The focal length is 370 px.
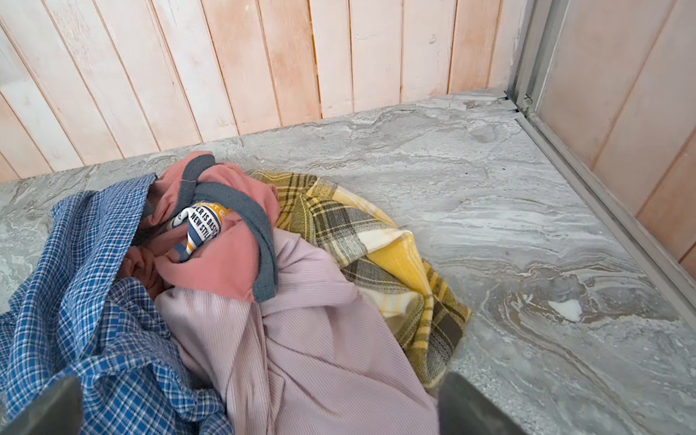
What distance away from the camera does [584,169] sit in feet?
1.726

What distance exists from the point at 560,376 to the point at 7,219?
2.246 ft

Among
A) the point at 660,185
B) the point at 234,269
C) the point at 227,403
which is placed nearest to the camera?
the point at 227,403

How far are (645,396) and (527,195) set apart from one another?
18.2 centimetres

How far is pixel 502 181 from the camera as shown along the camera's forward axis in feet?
1.474

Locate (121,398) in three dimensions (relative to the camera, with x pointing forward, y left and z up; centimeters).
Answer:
(18.2, 12.3, -9.3)

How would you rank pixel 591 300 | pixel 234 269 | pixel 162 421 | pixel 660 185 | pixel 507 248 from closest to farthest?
pixel 162 421, pixel 234 269, pixel 591 300, pixel 507 248, pixel 660 185

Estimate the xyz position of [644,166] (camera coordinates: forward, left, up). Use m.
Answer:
(0.455, -0.291, 0.052)

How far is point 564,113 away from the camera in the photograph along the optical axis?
1.795ft

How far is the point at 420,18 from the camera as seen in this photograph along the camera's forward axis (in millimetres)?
506

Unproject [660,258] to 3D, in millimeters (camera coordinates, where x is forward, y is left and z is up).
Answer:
(442, -291, -33)

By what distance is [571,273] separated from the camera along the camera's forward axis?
0.376 m

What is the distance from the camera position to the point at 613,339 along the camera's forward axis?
0.340 meters

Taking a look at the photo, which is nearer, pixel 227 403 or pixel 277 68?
pixel 227 403

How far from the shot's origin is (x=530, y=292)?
1.198 ft

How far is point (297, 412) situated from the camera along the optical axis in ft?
0.854

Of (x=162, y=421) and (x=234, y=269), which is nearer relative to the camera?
(x=162, y=421)

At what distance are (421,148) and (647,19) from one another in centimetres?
22.6

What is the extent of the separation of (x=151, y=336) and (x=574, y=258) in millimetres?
362

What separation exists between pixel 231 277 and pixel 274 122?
36.0cm

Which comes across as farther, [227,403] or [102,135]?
[102,135]

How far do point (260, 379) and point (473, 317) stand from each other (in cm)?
19.3

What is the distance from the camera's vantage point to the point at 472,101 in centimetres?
54.9
